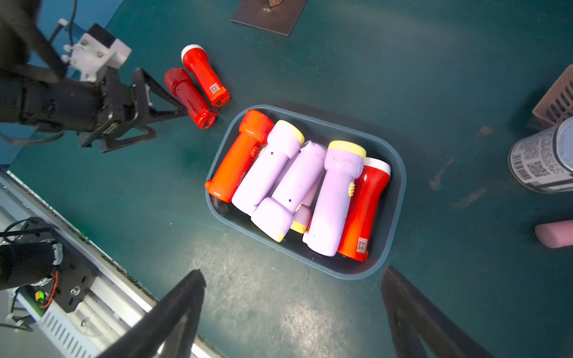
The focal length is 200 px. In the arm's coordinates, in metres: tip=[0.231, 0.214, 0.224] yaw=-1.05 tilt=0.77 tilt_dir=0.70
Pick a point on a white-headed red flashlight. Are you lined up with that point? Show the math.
White-headed red flashlight: at (366, 208)
Going straight down, the gripper lands at: (308, 255)
Gap right in the image ~ 0.073 m
Gap up in the image ~ 0.053 m
Image right, in the arm's axes = (cos(yaw), sin(yaw)) = (cos(-1.05), sin(-1.05)) = (0.498, -0.867)
Image up, in the arm's axes = (-sin(yaw), cos(yaw)) = (0.867, 0.498)
Move = gap right * image right + gap up * image up = 0.073 * (0.498, -0.867) + 0.053 * (0.867, 0.498) = (0.082, -0.037) m
Target = tip + move = (0.231, 0.214) + (0.082, -0.037) = (0.313, 0.177) m
Length of the move = sqrt(0.082**2 + (-0.037)**2) = 0.090 m
Lined up (within 0.02 m)? 0.090 >= 0.02, so no
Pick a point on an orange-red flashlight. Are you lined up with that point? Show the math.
Orange-red flashlight: at (238, 158)
Going straight down, the gripper lands at: (308, 255)
Gap right in the image ~ -0.090 m
Gap up in the image ~ 0.113 m
Image right, in the arm's axes = (cos(yaw), sin(yaw)) = (cos(-1.05), sin(-1.05)) = (0.498, -0.867)
Image up, in the arm's axes = (-sin(yaw), cos(yaw)) = (0.867, 0.498)
Move = gap right * image right + gap up * image up = -0.090 * (0.498, -0.867) + 0.113 * (0.867, 0.498) = (0.053, 0.134) m
Target = tip + move = (0.231, 0.214) + (0.053, 0.134) = (0.284, 0.348) m
Length of the move = sqrt(0.053**2 + 0.134**2) = 0.144 m
Lined up (within 0.02 m)? 0.144 >= 0.02, so no
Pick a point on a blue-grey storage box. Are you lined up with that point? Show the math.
Blue-grey storage box: at (400, 186)
Going straight down, the gripper lands at: (308, 255)
Gap right in the image ~ 0.111 m
Gap up in the image ~ 0.075 m
Image right, in the arm's axes = (cos(yaw), sin(yaw)) = (cos(-1.05), sin(-1.05)) = (0.498, -0.867)
Image up, in the arm's axes = (-sin(yaw), cos(yaw)) = (0.867, 0.498)
Move = gap right * image right + gap up * image up = 0.111 * (0.498, -0.867) + 0.075 * (0.867, 0.498) = (0.120, -0.059) m
Target = tip + move = (0.231, 0.214) + (0.120, -0.059) = (0.351, 0.155) m
Length of the move = sqrt(0.120**2 + (-0.059)**2) = 0.134 m
Lined up (within 0.02 m)? 0.134 >= 0.02, so no
